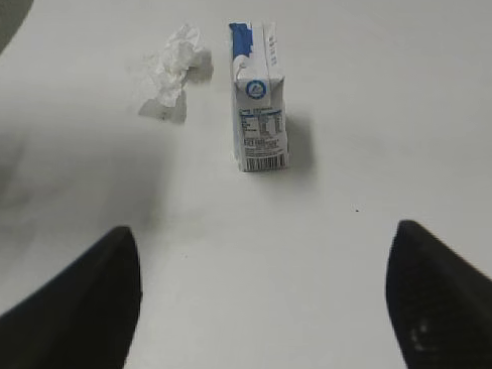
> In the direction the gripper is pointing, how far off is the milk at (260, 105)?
207 mm
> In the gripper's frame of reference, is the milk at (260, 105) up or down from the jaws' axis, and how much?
down: 26 mm
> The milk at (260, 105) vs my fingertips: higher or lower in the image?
higher
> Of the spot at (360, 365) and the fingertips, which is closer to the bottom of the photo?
the spot at (360, 365)
